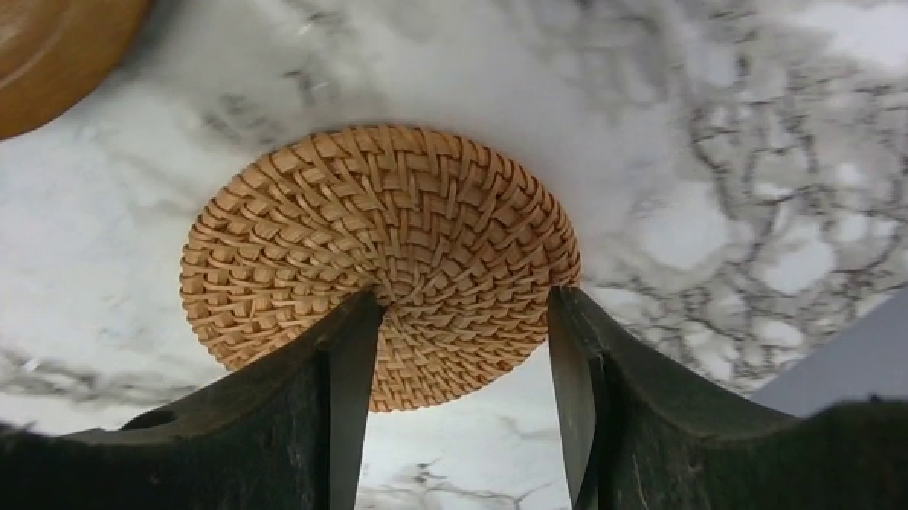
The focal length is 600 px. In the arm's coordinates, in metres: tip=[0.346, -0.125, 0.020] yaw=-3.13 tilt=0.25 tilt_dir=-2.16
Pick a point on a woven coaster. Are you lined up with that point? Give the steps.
Woven coaster: at (421, 217)
Going straight down, the gripper lands at: (462, 289)
Gap right in the picture ~ -0.008 m
Gap up in the picture ~ 0.021 m
Picture right, in the arm's axes = (cos(yaw), sin(yaw)) = (cos(-3.13), sin(-3.13)) = (-1.000, -0.012)
Picture up, in the arm's axes = (-sin(yaw), cos(yaw)) = (0.012, -1.000)
Move = gap right * picture right + gap up * picture up = -0.008 * (-1.000, -0.012) + 0.021 * (0.012, -1.000) = (0.008, -0.021) m
Goal = tip + move = (0.346, -0.125) + (0.008, -0.021) = (0.354, -0.146) m
Distance to move = sqrt(0.008**2 + (-0.021)**2) = 0.022 m
Lined up (within 0.02 m)? 0.022 >= 0.02, so no
